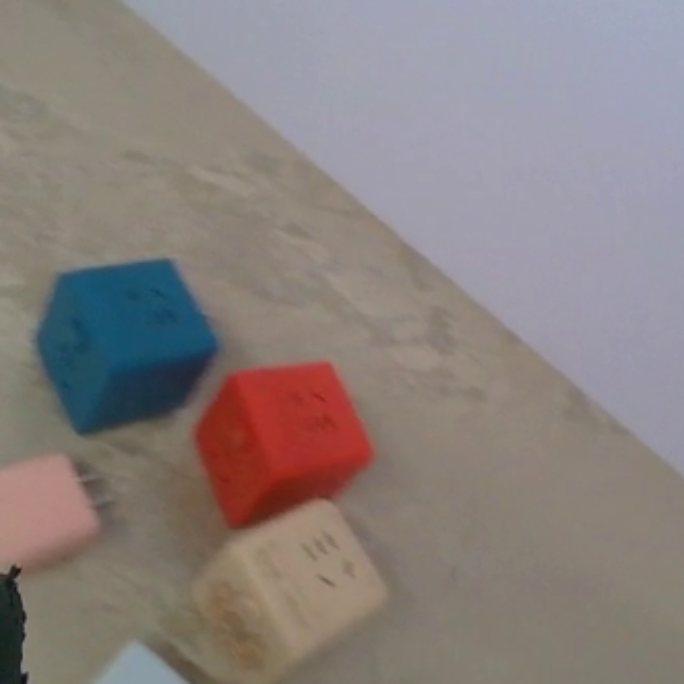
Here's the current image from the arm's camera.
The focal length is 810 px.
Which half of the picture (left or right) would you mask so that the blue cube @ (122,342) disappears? left
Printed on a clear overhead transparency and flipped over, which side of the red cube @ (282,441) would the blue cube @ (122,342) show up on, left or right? right
